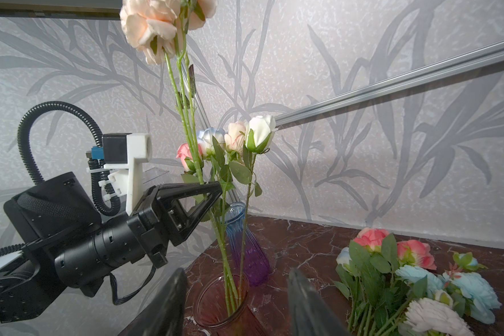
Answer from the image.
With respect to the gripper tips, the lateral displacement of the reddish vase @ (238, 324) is 0.009m to the right.
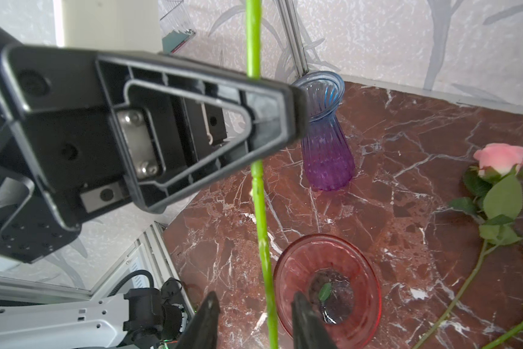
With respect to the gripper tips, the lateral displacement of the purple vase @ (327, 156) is 0.145m to the right.
